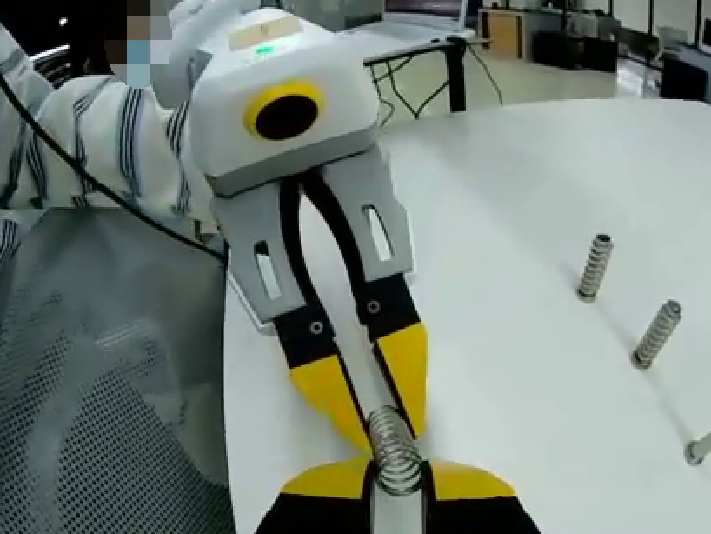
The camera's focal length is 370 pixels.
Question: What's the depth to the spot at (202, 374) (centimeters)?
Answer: 29.1 cm.

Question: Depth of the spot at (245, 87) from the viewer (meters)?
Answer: 0.105 m.

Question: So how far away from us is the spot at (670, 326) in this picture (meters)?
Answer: 0.158 m.

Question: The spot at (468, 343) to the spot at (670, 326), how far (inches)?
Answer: 5.4 in.

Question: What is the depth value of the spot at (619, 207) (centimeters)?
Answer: 31.9 cm.

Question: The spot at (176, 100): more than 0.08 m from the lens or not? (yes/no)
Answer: Yes.

